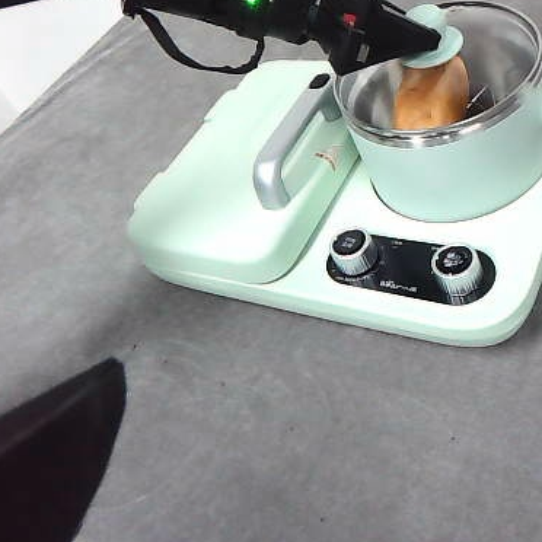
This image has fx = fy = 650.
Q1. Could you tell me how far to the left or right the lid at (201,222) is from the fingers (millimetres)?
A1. left: 137 millimetres

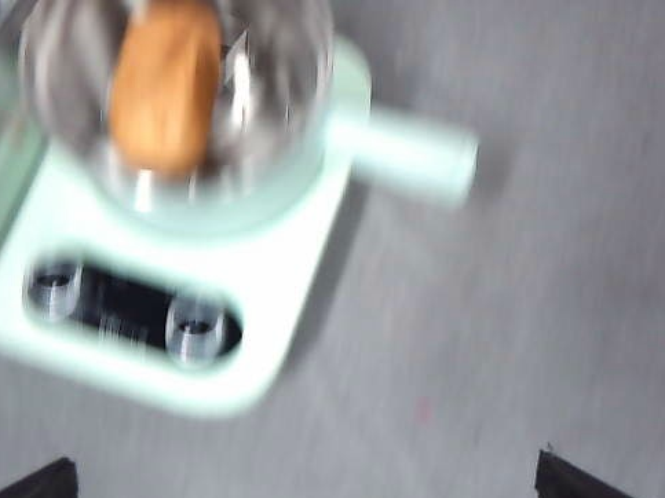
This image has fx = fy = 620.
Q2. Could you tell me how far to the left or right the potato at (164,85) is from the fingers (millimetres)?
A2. left: 70 millimetres

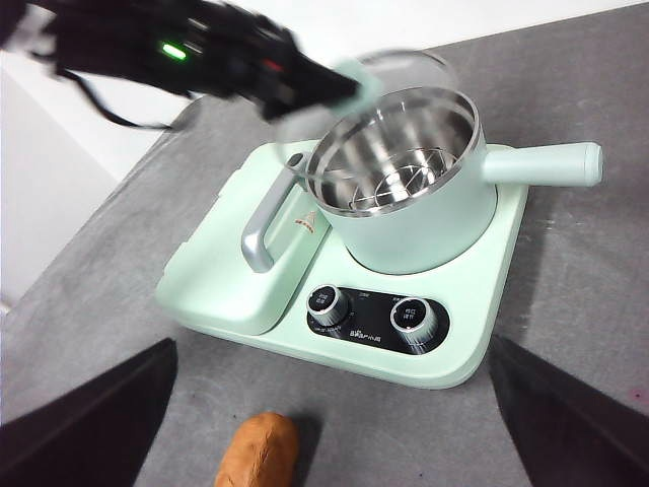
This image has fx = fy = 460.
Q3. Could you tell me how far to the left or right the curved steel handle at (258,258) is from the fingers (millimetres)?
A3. left: 71 millimetres

